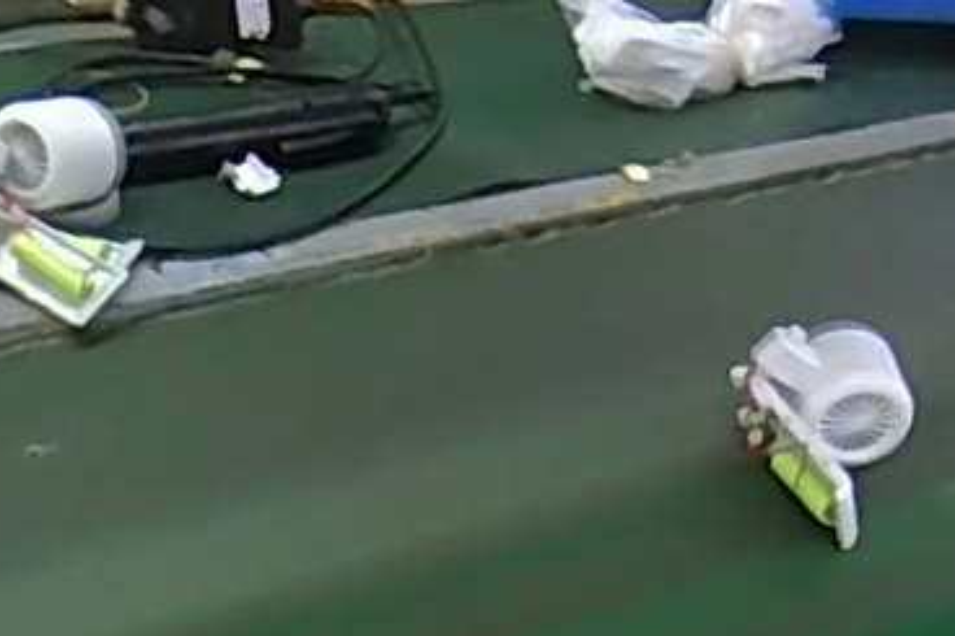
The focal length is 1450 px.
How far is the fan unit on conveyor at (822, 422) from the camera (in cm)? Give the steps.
Opposite edges: (728, 374), (858, 515)
Real size ≈ 9.4 cm
Apparent size = √((858 − 728)² + (515 − 374)²) = 192 px
Distance = focal length × real size / apparent size = 1450 × 9.4 / 192 = 71.0 cm
